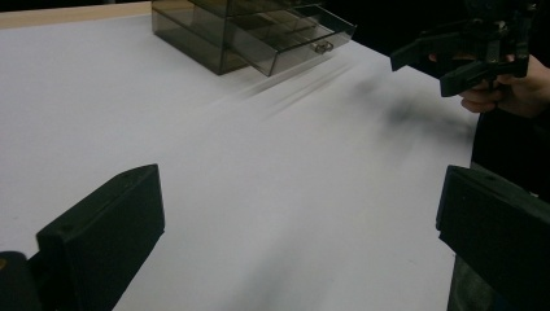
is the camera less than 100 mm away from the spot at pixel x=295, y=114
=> No
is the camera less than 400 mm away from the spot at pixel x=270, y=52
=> Yes
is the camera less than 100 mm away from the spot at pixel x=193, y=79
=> No
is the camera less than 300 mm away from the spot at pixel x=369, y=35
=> No
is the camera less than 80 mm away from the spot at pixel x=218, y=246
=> No
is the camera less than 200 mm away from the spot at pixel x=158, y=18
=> No
